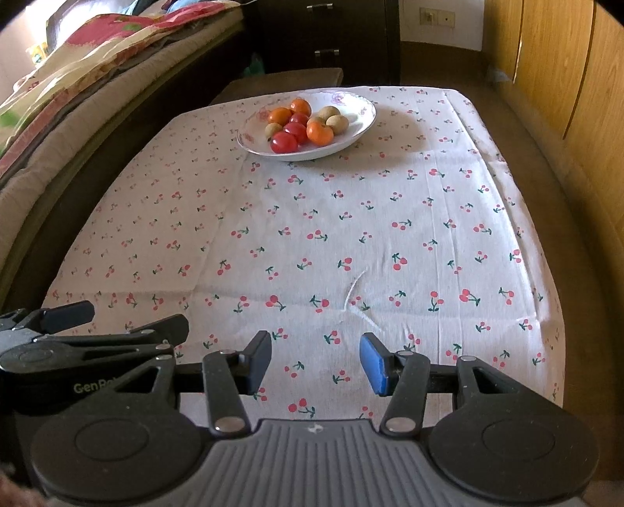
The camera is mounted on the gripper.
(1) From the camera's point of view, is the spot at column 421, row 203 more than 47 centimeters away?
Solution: No
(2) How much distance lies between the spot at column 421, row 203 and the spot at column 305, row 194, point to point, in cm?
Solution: 12 centimeters
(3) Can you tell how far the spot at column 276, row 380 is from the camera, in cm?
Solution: 21 centimeters
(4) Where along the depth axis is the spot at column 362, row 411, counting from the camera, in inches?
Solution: 7 inches
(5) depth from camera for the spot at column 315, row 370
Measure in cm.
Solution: 21 centimeters
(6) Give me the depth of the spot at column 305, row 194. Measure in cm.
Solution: 31 centimeters
